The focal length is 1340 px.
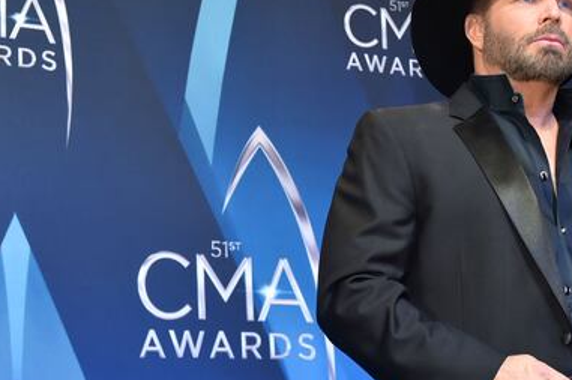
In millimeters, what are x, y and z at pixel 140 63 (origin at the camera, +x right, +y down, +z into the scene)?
(-423, -367, 3928)

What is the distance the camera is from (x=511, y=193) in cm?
282

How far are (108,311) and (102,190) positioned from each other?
0.34 m

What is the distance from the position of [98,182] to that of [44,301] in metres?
0.37

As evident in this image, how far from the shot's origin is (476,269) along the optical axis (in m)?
2.78

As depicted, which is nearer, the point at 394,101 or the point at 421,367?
the point at 421,367

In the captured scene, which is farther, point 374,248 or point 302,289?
point 302,289

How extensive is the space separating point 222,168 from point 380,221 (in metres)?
1.25

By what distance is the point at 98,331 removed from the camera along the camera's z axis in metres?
3.69

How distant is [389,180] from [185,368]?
3.88 ft

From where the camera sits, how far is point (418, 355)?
2.57 meters

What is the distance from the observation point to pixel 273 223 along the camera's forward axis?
13.0 ft

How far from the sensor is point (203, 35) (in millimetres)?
4027

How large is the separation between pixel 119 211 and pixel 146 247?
0.13 meters

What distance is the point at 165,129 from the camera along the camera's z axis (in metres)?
3.91

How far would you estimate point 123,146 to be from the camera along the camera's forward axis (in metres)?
3.85

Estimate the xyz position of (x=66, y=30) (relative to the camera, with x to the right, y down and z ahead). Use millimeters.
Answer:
(-626, -455, 3867)

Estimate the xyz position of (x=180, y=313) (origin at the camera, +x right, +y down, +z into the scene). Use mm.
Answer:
(-295, 346, 3809)

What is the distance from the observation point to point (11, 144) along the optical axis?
374 cm

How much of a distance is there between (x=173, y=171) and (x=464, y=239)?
131cm

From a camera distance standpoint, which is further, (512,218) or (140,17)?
(140,17)
